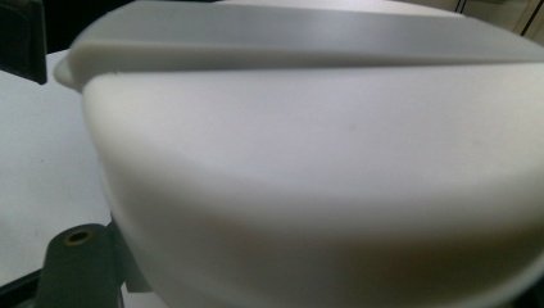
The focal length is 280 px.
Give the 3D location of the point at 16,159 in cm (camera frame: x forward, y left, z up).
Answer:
(20.2, 18.6, -0.4)

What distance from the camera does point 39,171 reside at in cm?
19.3

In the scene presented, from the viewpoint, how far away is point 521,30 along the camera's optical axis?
0.996m

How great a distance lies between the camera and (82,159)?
203 millimetres

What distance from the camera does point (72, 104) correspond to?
26.2 centimetres

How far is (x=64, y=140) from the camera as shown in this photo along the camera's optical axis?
22.0cm

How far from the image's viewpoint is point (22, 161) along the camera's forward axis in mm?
201

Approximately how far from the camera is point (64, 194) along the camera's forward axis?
0.178 metres

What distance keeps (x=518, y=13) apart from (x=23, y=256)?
141.7 centimetres

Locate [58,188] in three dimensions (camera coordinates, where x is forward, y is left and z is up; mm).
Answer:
(182, 140, -23)

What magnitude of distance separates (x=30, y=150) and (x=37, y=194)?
54 mm

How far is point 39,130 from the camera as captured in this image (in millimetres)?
230

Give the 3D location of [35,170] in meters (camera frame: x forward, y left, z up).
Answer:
(0.195, 0.166, -0.012)

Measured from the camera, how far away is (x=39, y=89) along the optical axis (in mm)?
284
